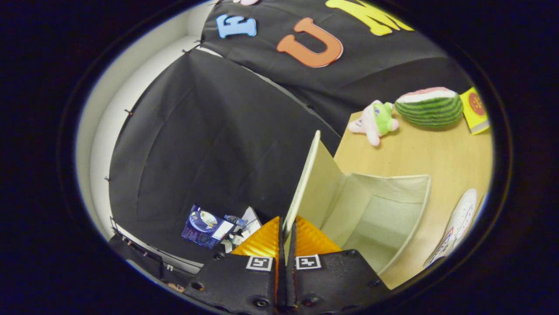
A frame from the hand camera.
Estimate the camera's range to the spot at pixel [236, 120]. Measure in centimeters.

Around 78.4 centimeters.

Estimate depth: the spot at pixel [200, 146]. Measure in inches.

29.6 inches from the camera.

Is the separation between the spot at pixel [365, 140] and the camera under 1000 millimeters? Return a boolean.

True

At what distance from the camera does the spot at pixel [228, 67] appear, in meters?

0.666 meters.

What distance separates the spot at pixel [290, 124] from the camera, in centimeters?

The depth is 87.9 centimeters.

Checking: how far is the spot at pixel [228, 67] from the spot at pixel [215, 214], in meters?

I'd say 1.087 meters.

